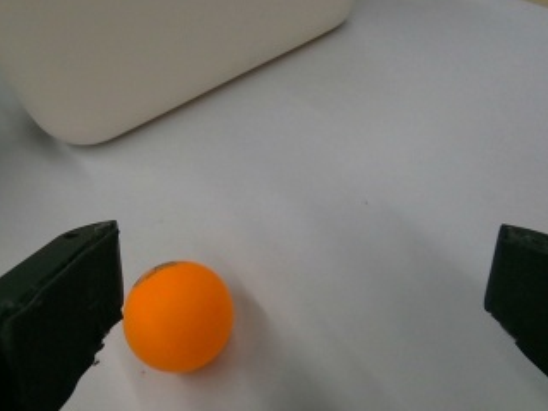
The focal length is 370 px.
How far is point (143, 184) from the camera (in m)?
0.210
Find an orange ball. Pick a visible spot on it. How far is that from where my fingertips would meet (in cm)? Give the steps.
Where the fingertips would meet: at (295, 226), depth ≈ 11.2 cm
Orange ball: at (179, 305), depth ≈ 12.5 cm
Forward = object depth − fingertip depth = 12.5 − 11.2 = 1.3 cm
Right of the fingertips ≈ -3.8 cm
Down from the fingertips ≈ 2.7 cm
Total distance = √(forward² + right² + down²) = √(1.3² + (-3.8)² + 2.7²) = 4.8 cm
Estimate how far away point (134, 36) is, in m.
0.192
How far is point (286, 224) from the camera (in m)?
0.185
